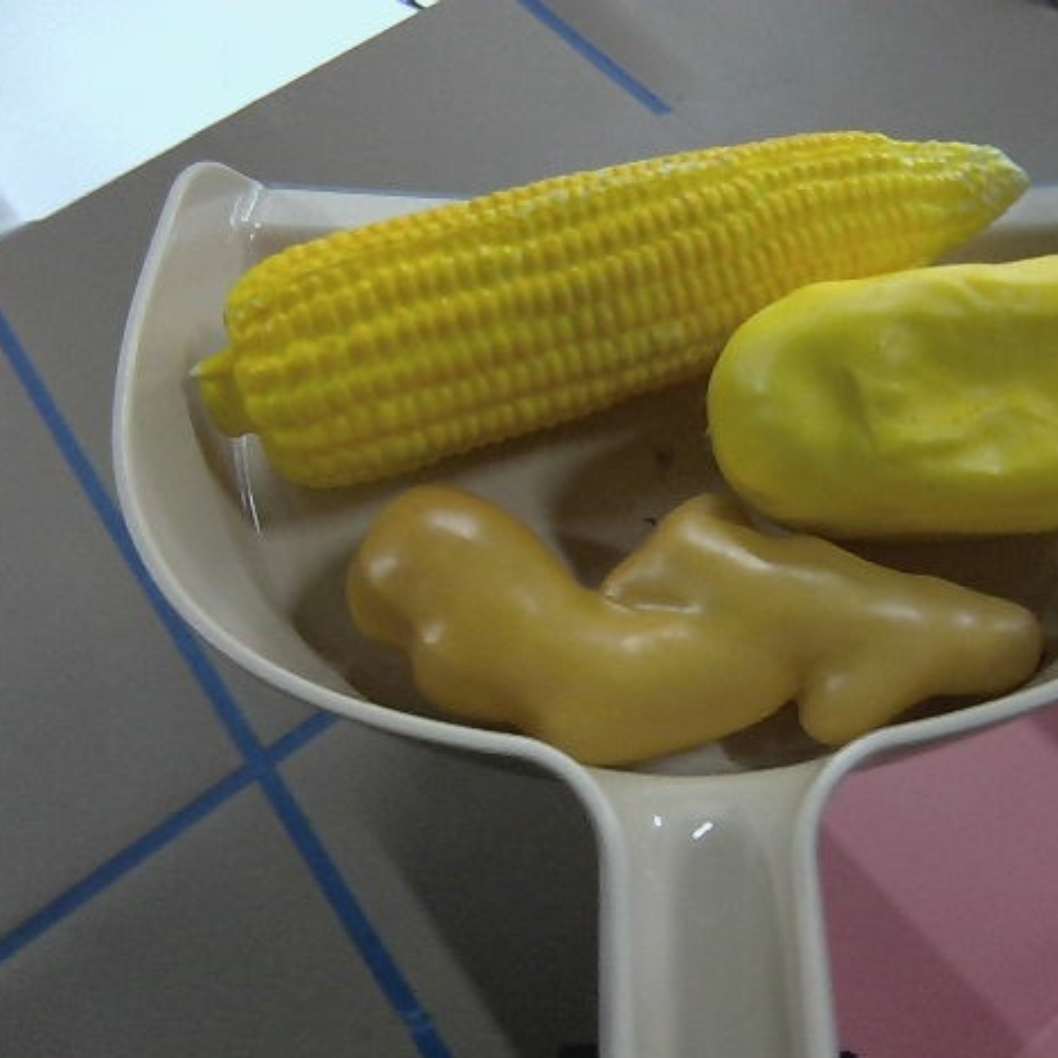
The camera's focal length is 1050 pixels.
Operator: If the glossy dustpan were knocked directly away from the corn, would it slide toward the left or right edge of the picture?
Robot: Right.
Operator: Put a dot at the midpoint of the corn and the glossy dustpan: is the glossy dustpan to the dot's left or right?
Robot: Right.
